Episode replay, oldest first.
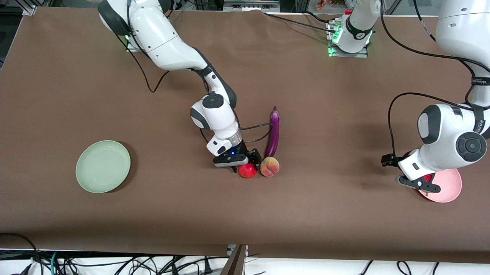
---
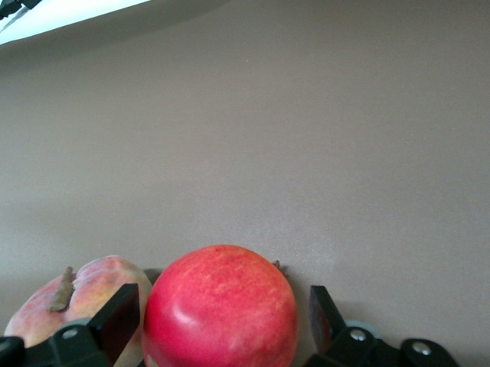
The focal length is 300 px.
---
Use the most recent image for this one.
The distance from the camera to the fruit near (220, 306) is 126 millimeters.
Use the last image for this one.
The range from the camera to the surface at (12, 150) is 346 millimeters.
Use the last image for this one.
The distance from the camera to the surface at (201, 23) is 313 millimeters.
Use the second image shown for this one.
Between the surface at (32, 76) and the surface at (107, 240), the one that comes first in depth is the surface at (107, 240).
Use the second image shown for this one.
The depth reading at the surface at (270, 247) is 205 millimeters.
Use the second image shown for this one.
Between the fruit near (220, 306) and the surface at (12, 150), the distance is 358 millimeters.
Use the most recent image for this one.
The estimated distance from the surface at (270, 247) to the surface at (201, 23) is 249 millimeters.
